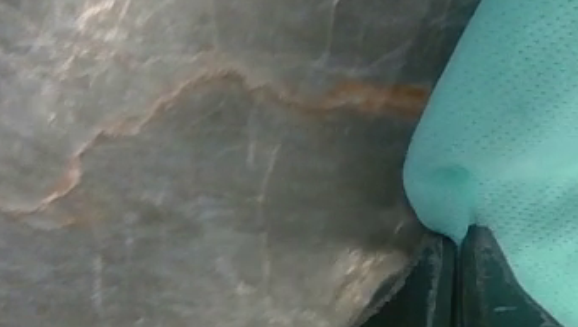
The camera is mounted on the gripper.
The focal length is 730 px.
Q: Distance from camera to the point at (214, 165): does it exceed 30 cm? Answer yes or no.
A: no
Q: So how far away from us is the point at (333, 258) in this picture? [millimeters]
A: 151 mm
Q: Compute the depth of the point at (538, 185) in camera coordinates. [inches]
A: 5.3 in
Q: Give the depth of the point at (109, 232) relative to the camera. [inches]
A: 5.9 in
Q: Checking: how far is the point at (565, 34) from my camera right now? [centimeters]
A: 12.2 cm
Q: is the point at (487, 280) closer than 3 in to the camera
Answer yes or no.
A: no
